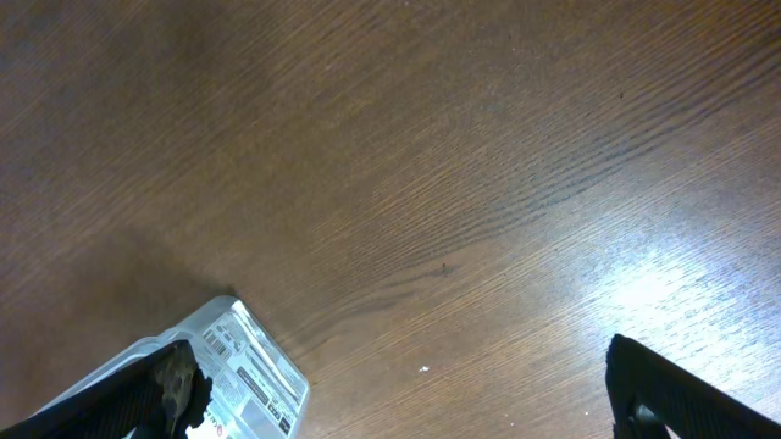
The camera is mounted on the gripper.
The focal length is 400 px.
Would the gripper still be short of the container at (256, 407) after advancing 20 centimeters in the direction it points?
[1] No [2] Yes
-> 1
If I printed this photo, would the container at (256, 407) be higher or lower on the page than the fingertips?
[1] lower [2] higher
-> 1
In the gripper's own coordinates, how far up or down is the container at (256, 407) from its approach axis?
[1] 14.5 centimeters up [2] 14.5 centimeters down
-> 2
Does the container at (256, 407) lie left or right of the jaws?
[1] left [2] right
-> 1
